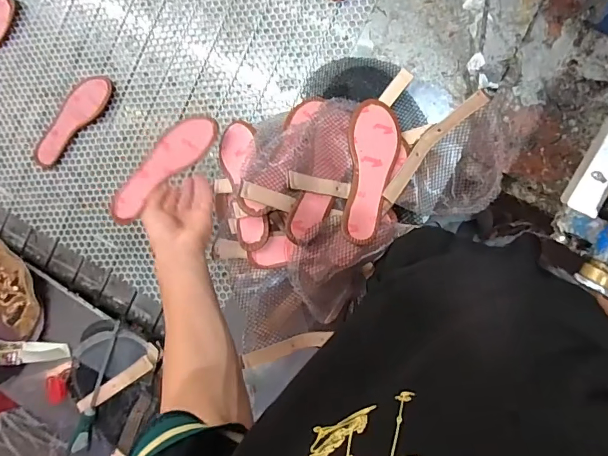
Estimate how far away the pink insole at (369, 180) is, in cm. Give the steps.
Endpoints: (378, 100), (368, 240)
Physical size: about 21.7 cm
Size in the image = sqrt((378 - 368)^2 + (240 - 100)^2) = 140 px
Focal length: about 410 px
Distance from the camera = focal length * physical size / size in the image = 410 * 21.7 / 140 = 63.5 cm
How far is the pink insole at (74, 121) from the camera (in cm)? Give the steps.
Endpoints: (108, 77), (36, 163)
Physical size: about 22.5 cm
Size in the image = sqrt((108 - 36)^2 + (163 - 77)^2) = 112 px
Distance from the camera = focal length * physical size / size in the image = 410 * 22.5 / 112 = 82.4 cm
